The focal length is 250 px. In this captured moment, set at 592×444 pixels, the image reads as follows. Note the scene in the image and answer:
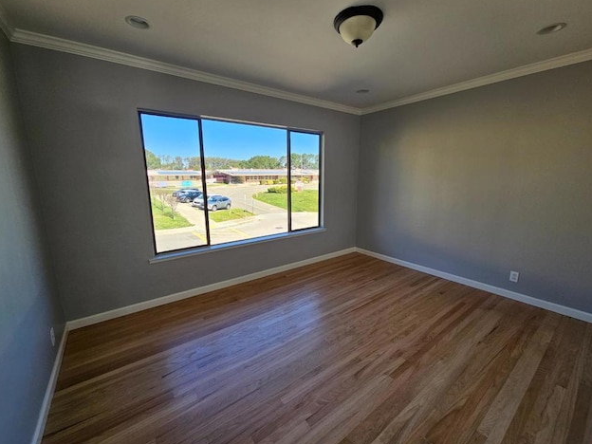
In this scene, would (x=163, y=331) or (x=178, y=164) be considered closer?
(x=163, y=331)

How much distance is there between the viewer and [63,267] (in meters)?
2.34

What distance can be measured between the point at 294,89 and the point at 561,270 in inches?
147

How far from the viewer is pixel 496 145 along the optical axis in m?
2.92

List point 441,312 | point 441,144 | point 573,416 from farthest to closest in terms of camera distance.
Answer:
point 441,144, point 441,312, point 573,416

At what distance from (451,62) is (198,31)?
2410 millimetres

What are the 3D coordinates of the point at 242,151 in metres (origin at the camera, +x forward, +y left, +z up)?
(3.37, 0.72, 0.96)

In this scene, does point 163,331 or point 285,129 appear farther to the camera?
point 285,129

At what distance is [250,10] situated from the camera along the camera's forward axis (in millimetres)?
1733

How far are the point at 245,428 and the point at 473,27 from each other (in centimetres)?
324

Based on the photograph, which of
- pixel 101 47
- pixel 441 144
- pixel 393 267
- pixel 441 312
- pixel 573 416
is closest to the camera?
pixel 573 416

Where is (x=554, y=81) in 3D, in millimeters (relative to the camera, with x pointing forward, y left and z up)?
(2484, -2624, 1429)

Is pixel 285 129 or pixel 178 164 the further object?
pixel 285 129

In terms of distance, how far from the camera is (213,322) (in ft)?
8.42

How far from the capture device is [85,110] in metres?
2.28

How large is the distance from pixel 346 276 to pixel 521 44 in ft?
10.1

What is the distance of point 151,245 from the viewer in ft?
9.05

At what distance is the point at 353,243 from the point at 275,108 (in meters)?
2.82

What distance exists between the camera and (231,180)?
10.9 feet

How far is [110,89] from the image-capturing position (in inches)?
92.8

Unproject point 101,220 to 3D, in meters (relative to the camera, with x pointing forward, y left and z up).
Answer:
(2.46, 1.92, 0.02)

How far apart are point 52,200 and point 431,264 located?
14.9ft

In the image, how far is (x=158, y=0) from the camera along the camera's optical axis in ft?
5.36
